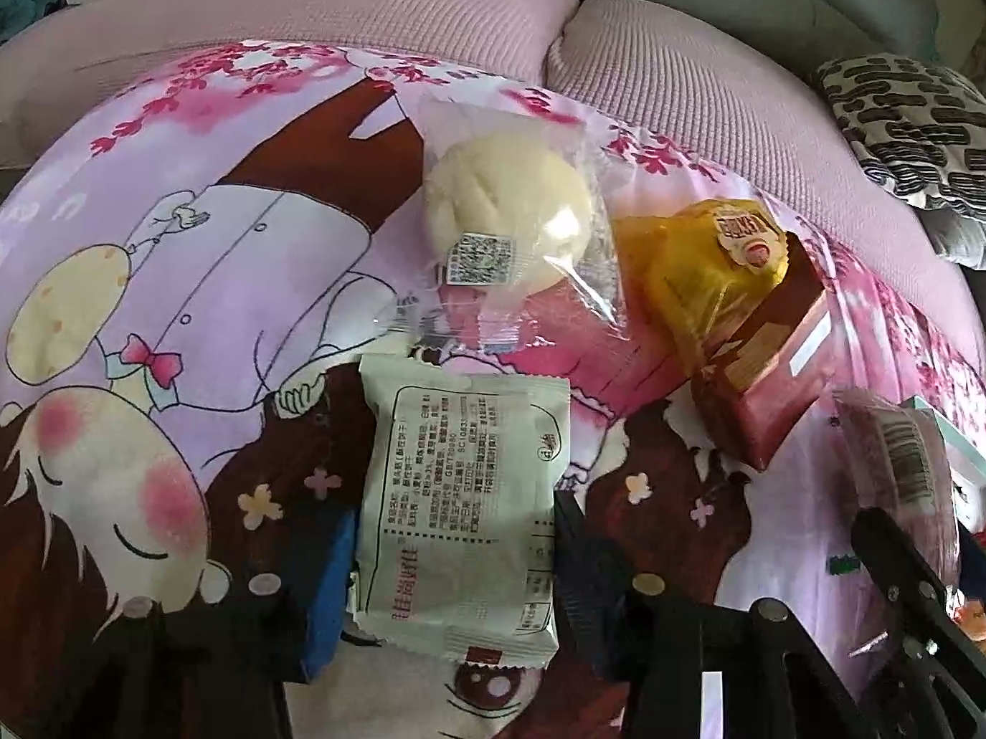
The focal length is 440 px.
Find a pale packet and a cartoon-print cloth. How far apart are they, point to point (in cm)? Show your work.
Pale packet: at (465, 513), depth ≈ 10.7 cm
Cartoon-print cloth: at (168, 298), depth ≈ 12.9 cm
Difference in the image plane ≈ 12.1 cm
Depth difference = 12.9 − 10.7 = 2.2 cm
Distance = √(difference in the image plane² + depth difference²) = √(12.1² + 2.2²) = 12.3 cm
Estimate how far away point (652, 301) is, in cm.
15.5
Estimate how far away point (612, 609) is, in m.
0.073
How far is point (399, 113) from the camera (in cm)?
18.9
